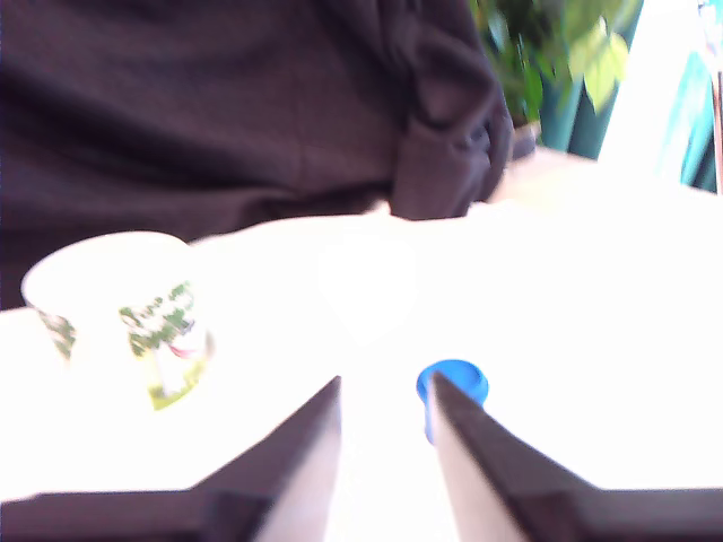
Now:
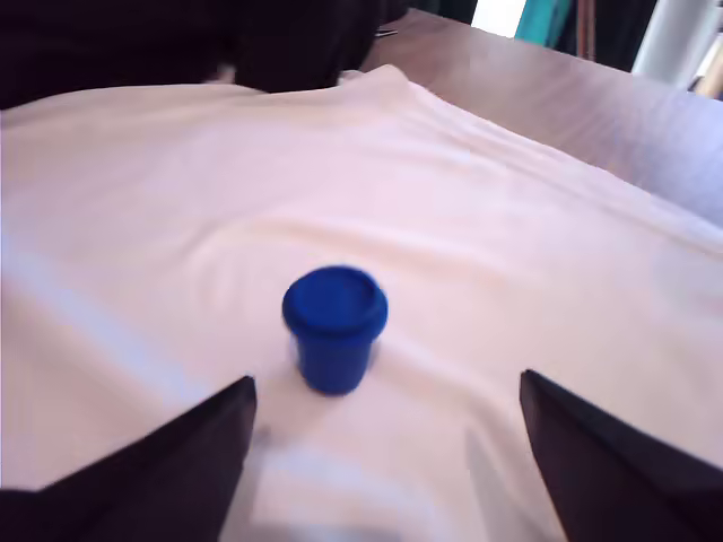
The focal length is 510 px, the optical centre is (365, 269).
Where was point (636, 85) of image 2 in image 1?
out of view
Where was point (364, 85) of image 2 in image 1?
[489, 216]
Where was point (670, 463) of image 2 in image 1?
on the gripper
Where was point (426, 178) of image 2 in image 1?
[537, 295]
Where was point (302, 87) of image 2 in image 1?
[439, 218]
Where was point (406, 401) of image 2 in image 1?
hidden
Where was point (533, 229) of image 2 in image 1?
[630, 344]
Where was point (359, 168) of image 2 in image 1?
[480, 284]
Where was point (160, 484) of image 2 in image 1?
on the gripper
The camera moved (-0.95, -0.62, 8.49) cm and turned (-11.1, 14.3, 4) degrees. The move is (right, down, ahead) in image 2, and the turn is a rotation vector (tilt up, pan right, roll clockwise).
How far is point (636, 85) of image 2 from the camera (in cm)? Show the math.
Match in image 1: out of view, so can't triangulate
Depth ≈ 47.3 cm
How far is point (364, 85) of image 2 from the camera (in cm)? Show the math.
Match in image 1: (489, 216)
Lens distortion: small
Corrected for the turn = (489, 216) rotated by (11.1, -14.3, -4) degrees = (354, 111)
Disparity in y = 111 - 85 = 26 px
Pixels from centre = 111 - 269 = -158 px
Depth = (focal length * move down - pixels from centre * move ahead) / disparity = (510 * (-0.62) - (-158) * 8.49) / 26 = (-316.2 - (-1341.42)) / 26 = 1025.22 / 26 = 39.4 cm
